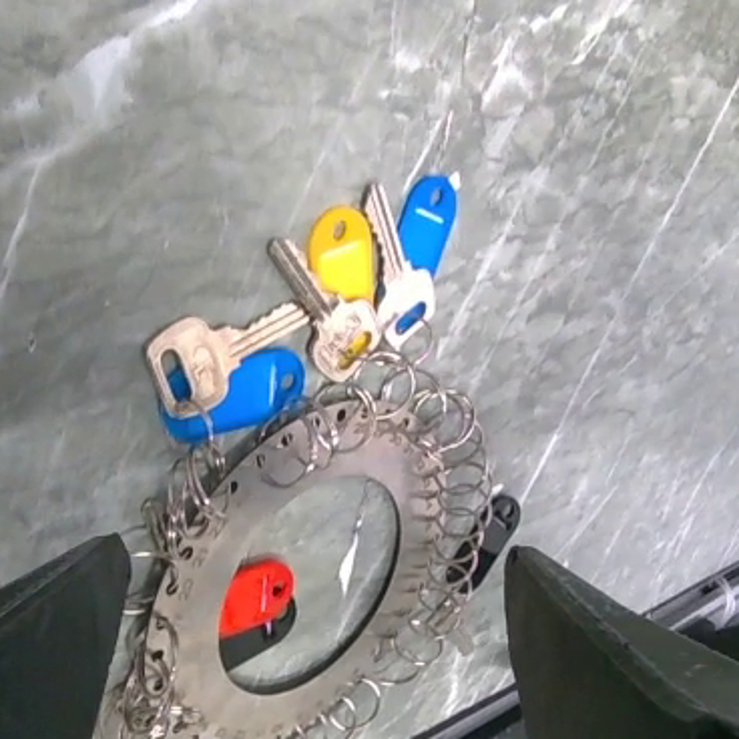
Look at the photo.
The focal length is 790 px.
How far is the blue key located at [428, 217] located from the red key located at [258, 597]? 134 millimetres
